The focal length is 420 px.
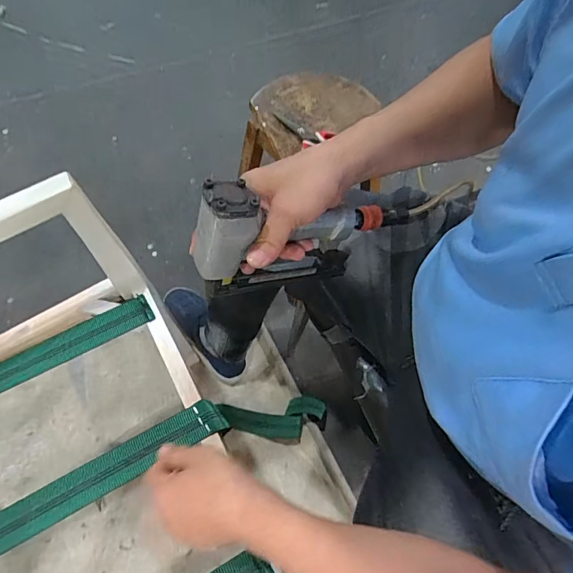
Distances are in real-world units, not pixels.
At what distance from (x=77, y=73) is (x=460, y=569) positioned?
170.5 cm

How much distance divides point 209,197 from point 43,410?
2.761 ft

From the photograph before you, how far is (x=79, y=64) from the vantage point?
1.477m

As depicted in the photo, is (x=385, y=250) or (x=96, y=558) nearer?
(x=385, y=250)

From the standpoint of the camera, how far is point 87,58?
1.483 metres

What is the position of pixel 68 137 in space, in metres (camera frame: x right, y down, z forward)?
(-0.707, -0.483, 1.352)

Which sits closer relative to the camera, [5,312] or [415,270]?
[415,270]

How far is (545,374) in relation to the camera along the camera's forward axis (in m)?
0.249

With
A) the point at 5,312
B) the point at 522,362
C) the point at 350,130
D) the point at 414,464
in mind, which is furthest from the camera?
the point at 5,312

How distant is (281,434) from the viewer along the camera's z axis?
0.923 metres

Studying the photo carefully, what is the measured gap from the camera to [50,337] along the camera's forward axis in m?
0.605

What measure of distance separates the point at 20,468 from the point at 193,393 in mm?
617

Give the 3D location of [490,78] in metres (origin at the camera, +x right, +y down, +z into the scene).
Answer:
(0.190, -0.194, 0.389)

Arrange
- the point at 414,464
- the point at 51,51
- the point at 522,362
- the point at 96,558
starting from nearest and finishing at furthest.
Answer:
the point at 522,362
the point at 414,464
the point at 96,558
the point at 51,51

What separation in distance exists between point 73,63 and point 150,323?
1335 mm

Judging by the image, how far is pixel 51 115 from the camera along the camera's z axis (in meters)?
1.361

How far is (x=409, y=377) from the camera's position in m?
0.494

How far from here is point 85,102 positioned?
138.9 centimetres

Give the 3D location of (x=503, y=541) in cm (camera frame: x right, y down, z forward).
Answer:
(20.2, 23.8, 38.9)

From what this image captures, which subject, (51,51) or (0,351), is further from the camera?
(51,51)

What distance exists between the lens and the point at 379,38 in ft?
5.301

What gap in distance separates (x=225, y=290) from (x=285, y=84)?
553 mm

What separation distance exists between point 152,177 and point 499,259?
124.3 cm
